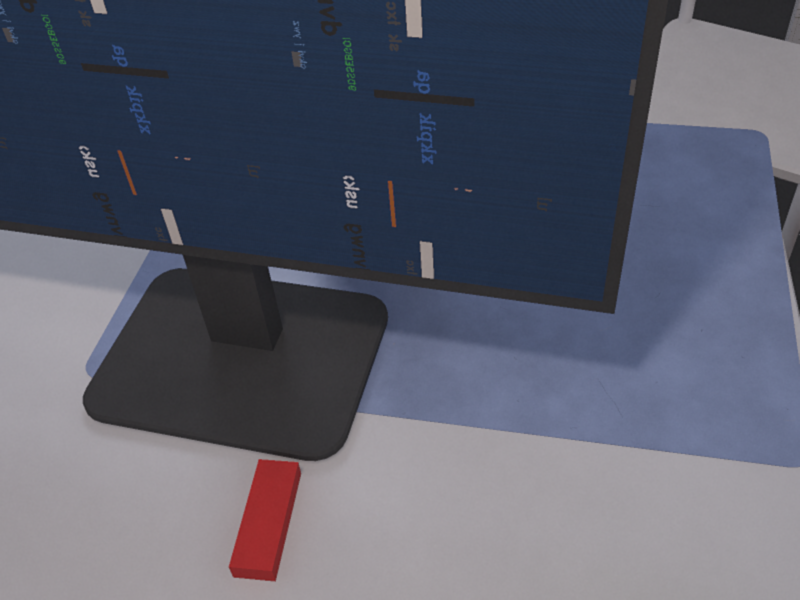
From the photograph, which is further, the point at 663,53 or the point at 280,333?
the point at 663,53

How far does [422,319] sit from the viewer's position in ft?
2.46

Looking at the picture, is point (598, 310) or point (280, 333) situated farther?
point (280, 333)

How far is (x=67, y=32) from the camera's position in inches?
20.58

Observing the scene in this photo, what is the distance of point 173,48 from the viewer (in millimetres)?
512

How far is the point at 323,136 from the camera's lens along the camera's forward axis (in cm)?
53.2

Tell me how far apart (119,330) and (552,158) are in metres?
0.43

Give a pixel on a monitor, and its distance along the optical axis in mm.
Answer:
(318, 180), 559 mm

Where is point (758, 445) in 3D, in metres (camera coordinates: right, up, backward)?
(0.262, -0.106, -0.643)

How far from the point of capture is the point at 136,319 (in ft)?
2.48

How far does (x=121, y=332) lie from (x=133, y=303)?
1.75 inches

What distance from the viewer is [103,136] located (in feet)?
1.90

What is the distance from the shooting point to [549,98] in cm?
47.4

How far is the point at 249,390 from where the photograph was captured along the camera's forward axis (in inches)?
27.35

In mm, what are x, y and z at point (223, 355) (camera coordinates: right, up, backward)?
(-145, -45, -722)

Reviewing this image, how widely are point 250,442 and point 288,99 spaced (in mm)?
270

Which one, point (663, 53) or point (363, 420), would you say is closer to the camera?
point (363, 420)

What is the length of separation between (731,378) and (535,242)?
0.789 feet
